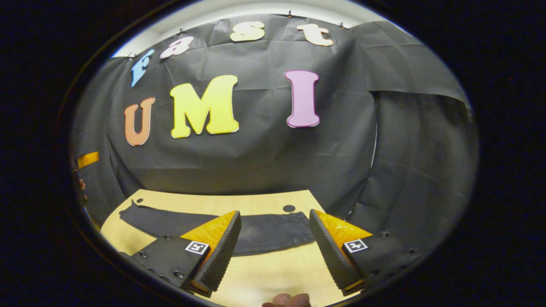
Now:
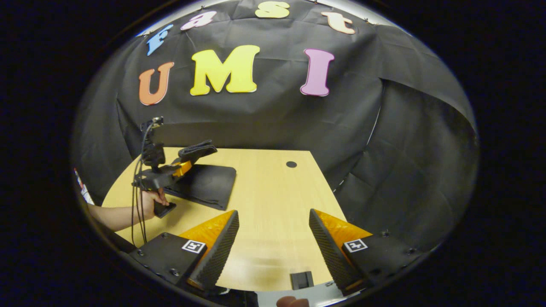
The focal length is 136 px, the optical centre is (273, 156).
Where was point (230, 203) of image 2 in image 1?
hidden
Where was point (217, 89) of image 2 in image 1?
[198, 131]
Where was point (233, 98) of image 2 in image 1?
[215, 141]
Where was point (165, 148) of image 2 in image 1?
[156, 192]
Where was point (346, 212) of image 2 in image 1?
hidden
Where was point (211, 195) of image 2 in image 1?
hidden
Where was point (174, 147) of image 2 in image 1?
[164, 192]
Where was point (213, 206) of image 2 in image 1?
hidden
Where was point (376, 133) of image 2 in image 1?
[379, 154]
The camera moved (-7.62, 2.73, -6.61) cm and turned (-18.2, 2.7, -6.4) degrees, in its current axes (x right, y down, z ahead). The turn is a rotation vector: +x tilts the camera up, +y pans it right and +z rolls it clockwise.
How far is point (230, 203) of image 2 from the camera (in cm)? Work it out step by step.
Same point in image 1: hidden, so can't triangulate
Depth by eye ≈ 41.1 cm
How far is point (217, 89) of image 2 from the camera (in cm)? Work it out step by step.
Same point in image 1: (198, 131)
Lens distortion: too large to triangulate
Depth by eye ≈ 56.3 cm
